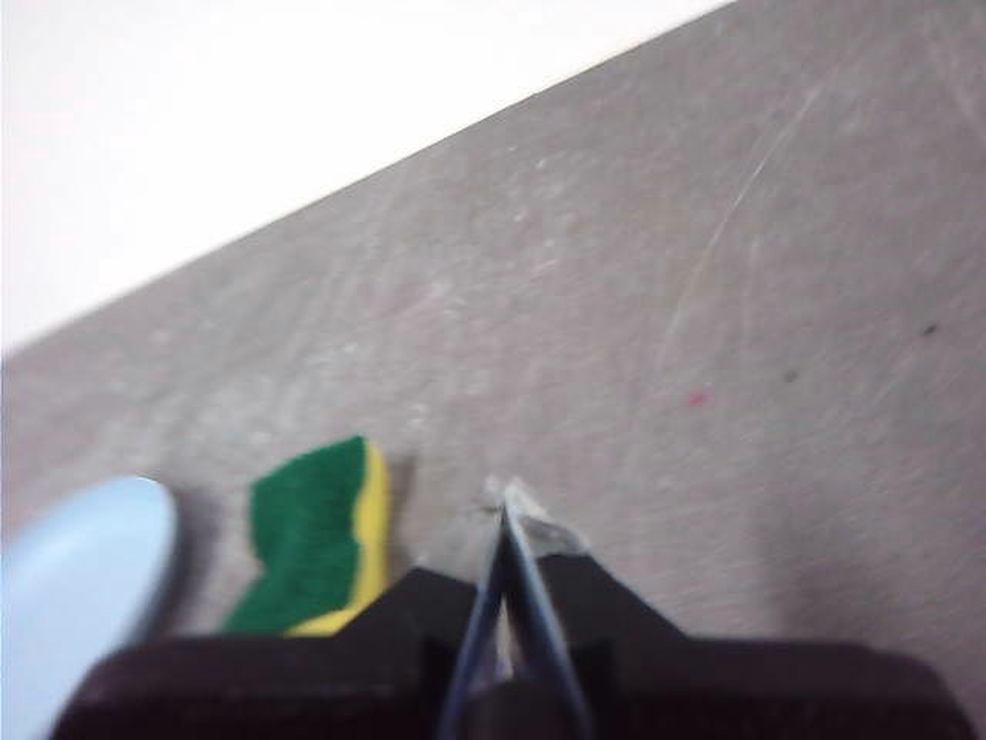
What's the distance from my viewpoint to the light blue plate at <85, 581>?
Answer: 40.7 centimetres
